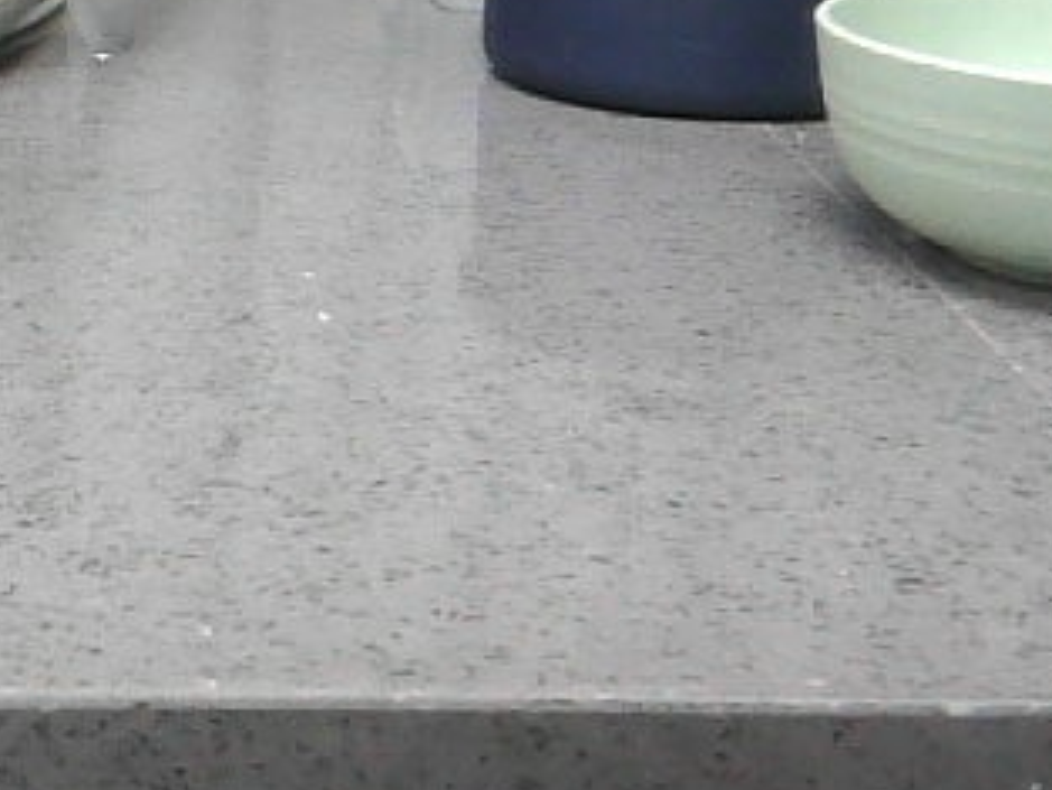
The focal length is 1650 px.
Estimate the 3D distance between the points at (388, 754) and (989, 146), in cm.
21.5
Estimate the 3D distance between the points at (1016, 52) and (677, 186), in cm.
11.5
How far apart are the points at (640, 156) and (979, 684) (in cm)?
33.0
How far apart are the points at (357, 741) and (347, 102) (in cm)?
64.5
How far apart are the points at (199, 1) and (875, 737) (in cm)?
70.4
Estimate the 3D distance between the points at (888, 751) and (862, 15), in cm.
27.2
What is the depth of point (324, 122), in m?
0.85
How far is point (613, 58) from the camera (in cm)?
54.6
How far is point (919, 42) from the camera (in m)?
0.47
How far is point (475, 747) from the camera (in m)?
0.25
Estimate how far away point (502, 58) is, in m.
0.58
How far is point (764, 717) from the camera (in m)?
0.24
